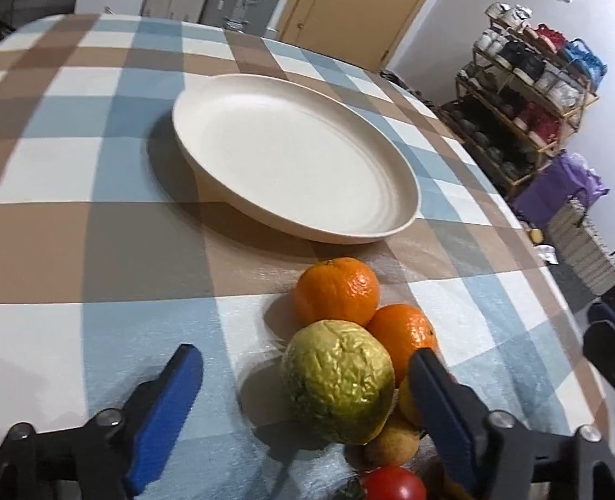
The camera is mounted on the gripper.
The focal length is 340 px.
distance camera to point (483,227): 39.4 cm
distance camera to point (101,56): 30.3 cm
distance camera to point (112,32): 35.9 cm
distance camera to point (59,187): 17.9 cm
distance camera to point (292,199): 26.0 cm
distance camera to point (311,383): 13.0 cm
